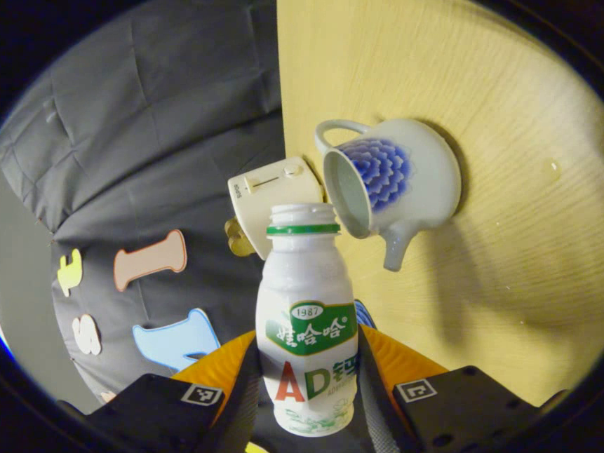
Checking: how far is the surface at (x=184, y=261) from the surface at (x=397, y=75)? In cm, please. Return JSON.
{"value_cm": 61.2}
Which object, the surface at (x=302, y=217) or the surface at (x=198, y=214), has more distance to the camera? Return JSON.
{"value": "surface at (x=198, y=214)"}
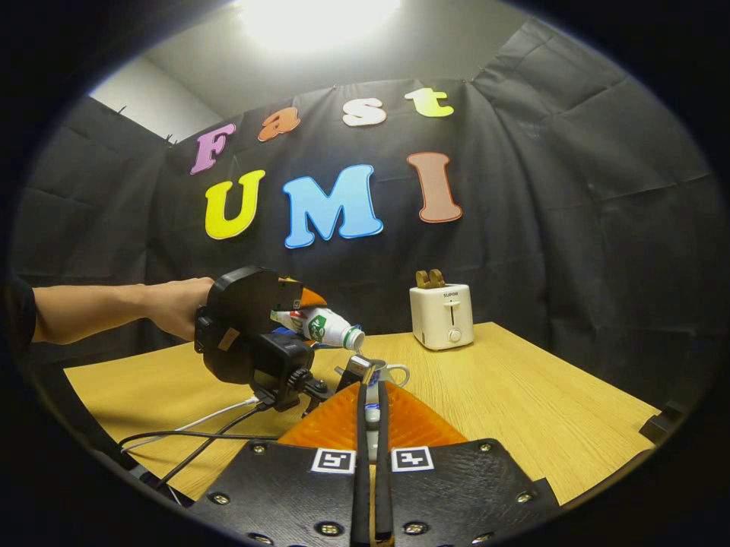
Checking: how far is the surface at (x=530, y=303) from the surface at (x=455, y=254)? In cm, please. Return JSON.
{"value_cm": 31.6}
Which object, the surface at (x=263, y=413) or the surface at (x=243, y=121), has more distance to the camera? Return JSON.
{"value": "surface at (x=243, y=121)"}
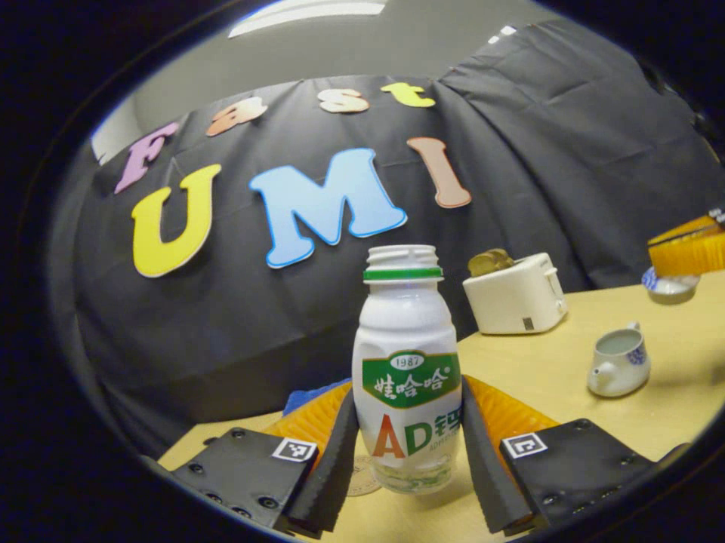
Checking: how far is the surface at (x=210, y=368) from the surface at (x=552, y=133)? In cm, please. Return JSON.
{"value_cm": 126.9}
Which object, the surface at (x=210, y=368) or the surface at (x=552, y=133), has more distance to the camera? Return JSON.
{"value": "surface at (x=552, y=133)"}
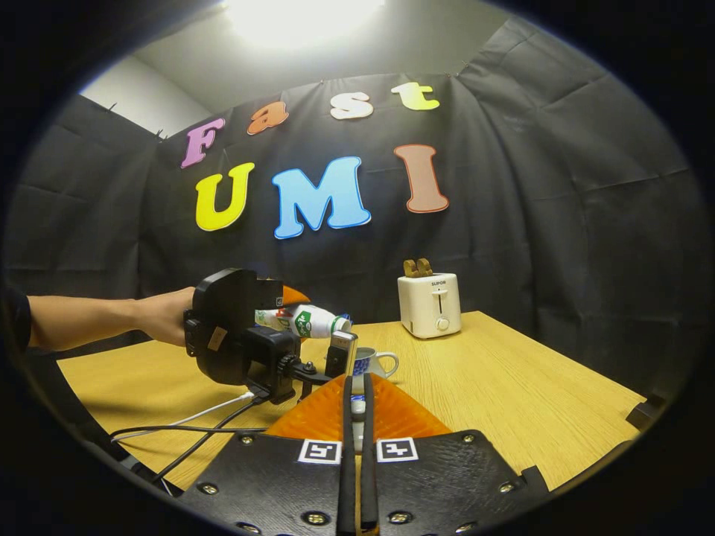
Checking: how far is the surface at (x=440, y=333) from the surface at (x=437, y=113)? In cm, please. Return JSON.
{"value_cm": 101.5}
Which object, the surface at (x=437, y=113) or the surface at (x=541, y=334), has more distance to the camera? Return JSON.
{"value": "surface at (x=437, y=113)"}
